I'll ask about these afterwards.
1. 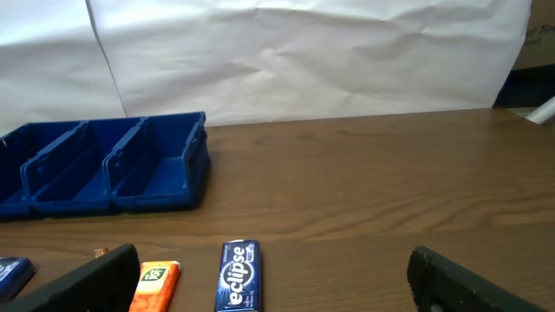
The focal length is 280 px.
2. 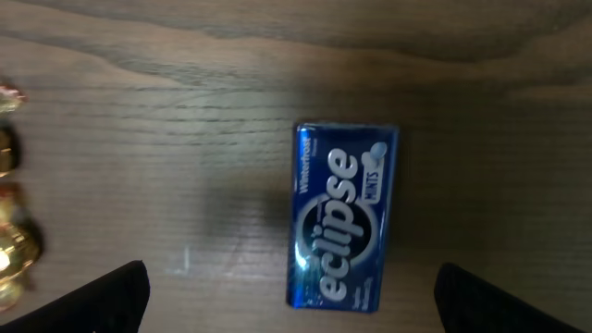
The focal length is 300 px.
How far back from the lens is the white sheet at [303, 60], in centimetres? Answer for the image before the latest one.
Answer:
55.6
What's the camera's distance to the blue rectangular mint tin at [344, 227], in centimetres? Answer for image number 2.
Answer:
11.9
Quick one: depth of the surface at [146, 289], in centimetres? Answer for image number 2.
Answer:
9.6
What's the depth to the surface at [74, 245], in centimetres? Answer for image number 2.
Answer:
14.8
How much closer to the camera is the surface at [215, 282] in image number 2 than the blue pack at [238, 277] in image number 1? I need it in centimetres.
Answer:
11.2
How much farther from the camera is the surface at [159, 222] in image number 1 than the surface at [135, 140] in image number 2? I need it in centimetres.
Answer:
23.1
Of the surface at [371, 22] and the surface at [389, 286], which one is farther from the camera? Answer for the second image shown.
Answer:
surface at [389, 286]
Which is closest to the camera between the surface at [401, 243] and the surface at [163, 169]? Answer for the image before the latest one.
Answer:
surface at [401, 243]
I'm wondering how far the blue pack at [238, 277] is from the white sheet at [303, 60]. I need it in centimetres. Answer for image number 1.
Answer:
43.2
